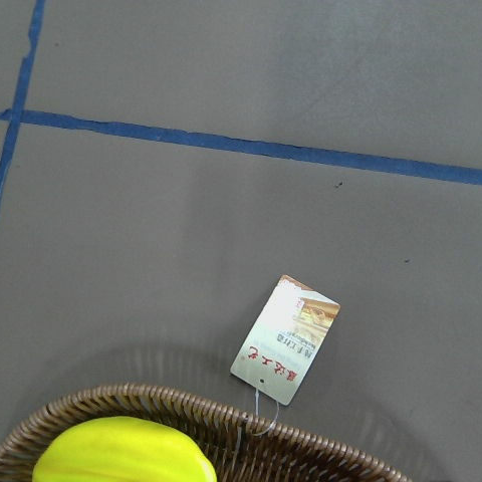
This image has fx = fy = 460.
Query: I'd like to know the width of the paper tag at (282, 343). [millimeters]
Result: Close to 42 millimeters.
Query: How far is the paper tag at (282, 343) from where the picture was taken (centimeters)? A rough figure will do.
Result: Looks like 29 centimeters.
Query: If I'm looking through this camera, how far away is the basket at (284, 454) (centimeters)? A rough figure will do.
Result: 27 centimeters from the camera.
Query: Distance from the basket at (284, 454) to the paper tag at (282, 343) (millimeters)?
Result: It's about 63 millimeters.
